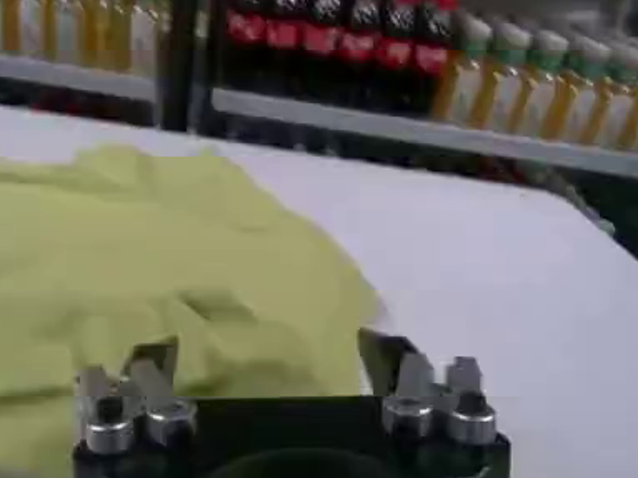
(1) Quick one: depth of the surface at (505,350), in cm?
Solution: 34.7cm
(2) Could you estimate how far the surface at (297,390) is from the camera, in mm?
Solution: 271mm
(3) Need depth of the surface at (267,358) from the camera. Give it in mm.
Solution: 282mm
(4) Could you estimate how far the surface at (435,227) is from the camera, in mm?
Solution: 497mm
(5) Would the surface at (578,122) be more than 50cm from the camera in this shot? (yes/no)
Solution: yes
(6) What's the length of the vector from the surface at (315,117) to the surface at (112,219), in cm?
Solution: 71.4cm
